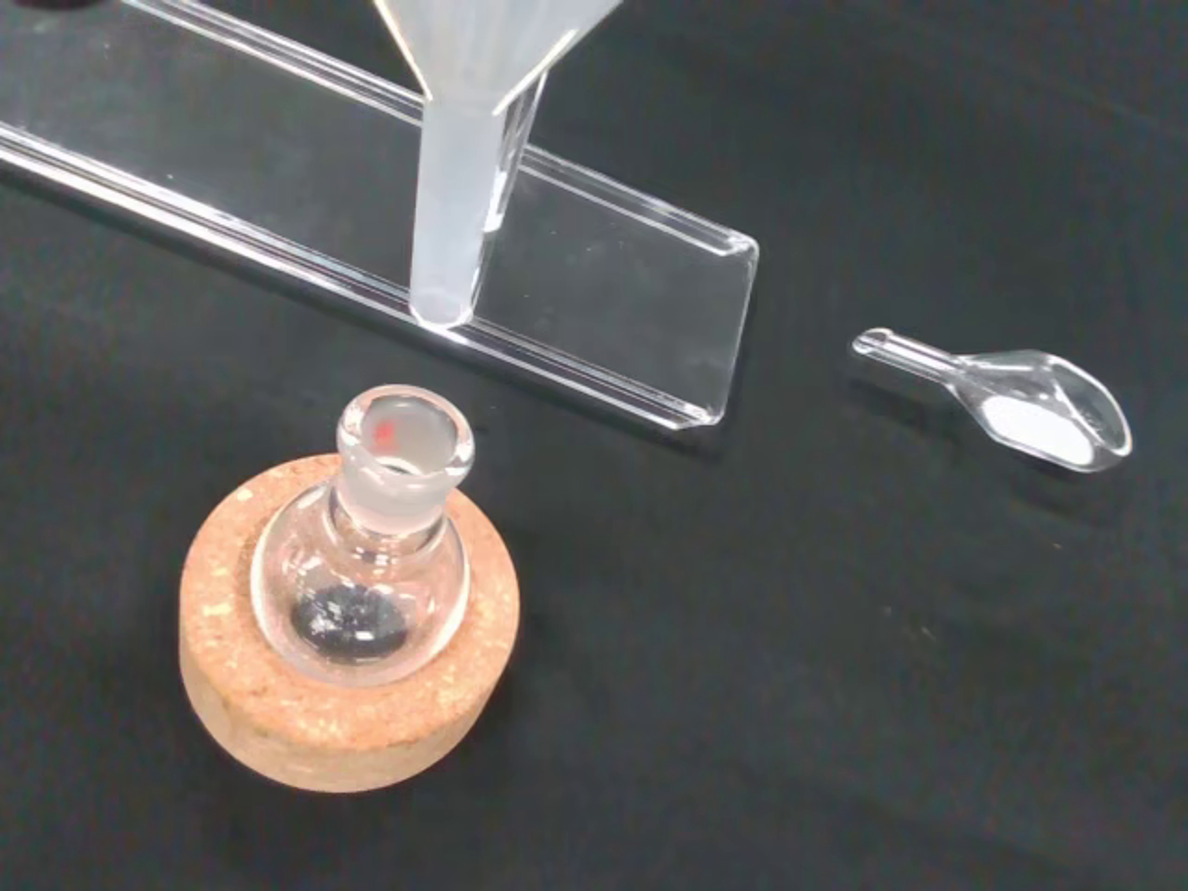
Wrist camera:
estimated width of the round-bottom flask	0.044 m
